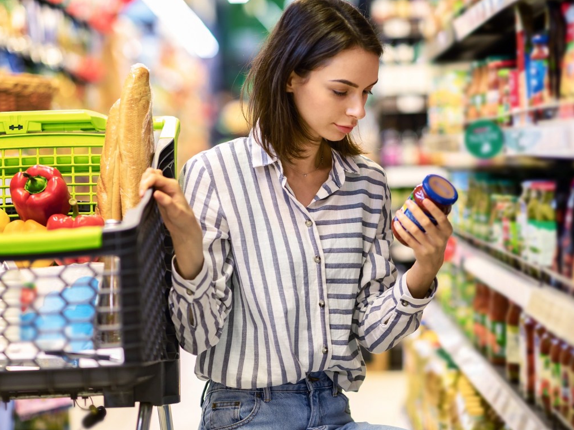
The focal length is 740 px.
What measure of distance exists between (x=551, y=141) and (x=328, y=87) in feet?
1.73

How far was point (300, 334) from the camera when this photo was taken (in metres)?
1.60

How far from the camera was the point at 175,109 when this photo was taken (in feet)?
36.6

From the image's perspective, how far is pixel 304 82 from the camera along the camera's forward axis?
5.34ft

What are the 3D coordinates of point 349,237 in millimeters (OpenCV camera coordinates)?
(142, 52, 1661)

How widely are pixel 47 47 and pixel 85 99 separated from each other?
4.63 ft

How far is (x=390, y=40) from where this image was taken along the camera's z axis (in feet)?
17.6

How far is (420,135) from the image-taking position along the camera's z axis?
5.76 m

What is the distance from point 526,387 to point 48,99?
183 centimetres

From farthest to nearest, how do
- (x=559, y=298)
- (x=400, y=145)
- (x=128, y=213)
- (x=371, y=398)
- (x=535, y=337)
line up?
(x=400, y=145)
(x=371, y=398)
(x=535, y=337)
(x=559, y=298)
(x=128, y=213)

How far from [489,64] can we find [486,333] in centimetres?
98

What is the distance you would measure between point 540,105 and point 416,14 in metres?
3.52

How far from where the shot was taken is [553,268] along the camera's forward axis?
6.21 feet

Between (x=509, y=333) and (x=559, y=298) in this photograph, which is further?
(x=509, y=333)

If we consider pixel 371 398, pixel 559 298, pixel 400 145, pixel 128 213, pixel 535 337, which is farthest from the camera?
pixel 400 145

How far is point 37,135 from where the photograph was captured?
175cm

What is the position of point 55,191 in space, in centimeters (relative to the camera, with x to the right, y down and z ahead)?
(-49, -5, 156)

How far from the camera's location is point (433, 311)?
367cm

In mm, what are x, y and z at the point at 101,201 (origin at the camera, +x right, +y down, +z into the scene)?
(-386, -29, 1535)

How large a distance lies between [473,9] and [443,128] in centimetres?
104

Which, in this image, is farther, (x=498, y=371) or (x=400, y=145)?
(x=400, y=145)

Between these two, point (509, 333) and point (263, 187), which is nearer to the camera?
point (263, 187)

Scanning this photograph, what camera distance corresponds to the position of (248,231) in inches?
64.1
